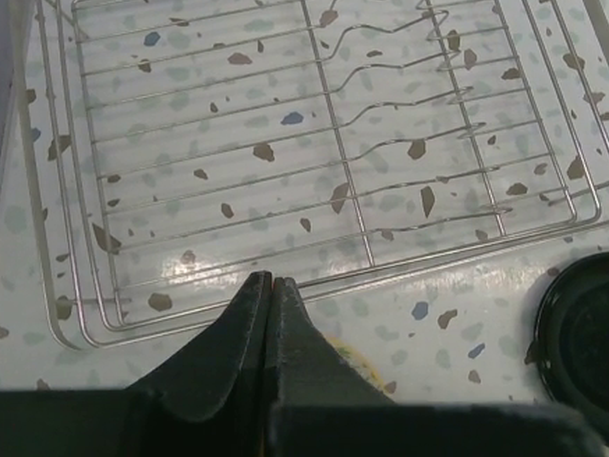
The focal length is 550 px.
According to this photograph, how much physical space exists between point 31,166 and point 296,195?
221mm

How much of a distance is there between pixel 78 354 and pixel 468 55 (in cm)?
41.6

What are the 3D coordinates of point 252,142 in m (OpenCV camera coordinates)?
(-0.044, -0.073, 0.460)

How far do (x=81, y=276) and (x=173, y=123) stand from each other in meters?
0.15

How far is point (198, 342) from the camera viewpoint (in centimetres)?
9.5

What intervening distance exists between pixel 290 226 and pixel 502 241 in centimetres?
17.6

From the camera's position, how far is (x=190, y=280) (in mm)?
437

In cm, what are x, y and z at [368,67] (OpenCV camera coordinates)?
(5.7, -14.4, 47.7)

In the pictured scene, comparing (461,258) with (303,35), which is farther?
(303,35)

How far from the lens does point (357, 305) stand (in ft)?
1.44

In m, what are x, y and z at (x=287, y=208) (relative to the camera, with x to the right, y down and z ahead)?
(-0.014, -0.017, 0.451)

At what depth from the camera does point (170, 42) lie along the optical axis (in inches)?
18.59

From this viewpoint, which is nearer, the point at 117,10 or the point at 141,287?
the point at 141,287

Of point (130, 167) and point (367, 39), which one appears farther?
point (367, 39)

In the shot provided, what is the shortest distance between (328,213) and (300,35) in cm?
16.6

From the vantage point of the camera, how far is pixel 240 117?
1.519 feet

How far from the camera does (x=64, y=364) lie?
1.381ft

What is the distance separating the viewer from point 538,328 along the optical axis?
0.42m

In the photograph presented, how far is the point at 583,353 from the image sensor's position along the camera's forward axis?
43.8 centimetres

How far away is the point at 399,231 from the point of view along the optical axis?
1.482 ft

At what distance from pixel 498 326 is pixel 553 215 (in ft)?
0.35
